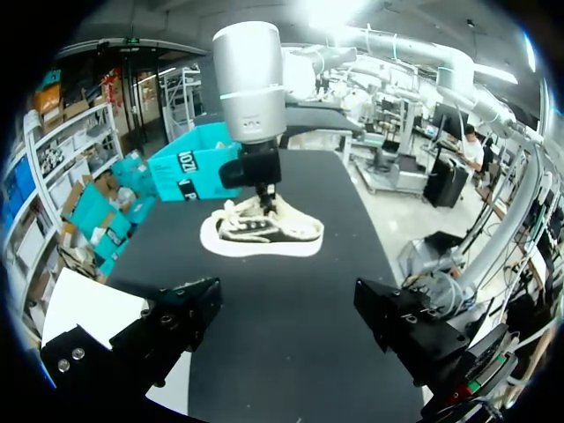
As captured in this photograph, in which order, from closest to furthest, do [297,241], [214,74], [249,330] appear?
[249,330] < [297,241] < [214,74]

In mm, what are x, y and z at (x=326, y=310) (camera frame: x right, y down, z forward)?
(66, 159, 285)

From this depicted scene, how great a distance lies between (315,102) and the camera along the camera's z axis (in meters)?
2.818

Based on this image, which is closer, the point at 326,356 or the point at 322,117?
the point at 326,356

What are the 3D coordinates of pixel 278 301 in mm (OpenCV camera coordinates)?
(-17, 147, 299)

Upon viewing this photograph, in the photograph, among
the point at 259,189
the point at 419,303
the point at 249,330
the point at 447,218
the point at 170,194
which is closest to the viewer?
the point at 419,303

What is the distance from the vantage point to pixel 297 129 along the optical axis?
1.306 m

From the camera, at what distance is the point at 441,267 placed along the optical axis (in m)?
0.740

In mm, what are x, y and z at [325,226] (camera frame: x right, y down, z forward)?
(91, 24, 443)

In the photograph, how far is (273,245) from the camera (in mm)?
365

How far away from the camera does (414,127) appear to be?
1807mm

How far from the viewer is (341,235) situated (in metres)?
0.419

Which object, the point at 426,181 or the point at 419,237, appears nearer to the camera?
the point at 419,237

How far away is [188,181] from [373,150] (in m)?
3.210

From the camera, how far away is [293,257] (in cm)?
37.4

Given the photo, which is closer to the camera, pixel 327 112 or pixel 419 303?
pixel 419 303

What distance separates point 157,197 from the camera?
1.543 metres

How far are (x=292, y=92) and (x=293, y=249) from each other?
11.65 inches

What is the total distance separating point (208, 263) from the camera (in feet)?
1.180

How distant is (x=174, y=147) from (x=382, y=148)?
2.438 metres

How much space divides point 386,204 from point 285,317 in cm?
180.3

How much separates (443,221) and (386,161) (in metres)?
1.064

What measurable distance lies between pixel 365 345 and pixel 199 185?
0.556m
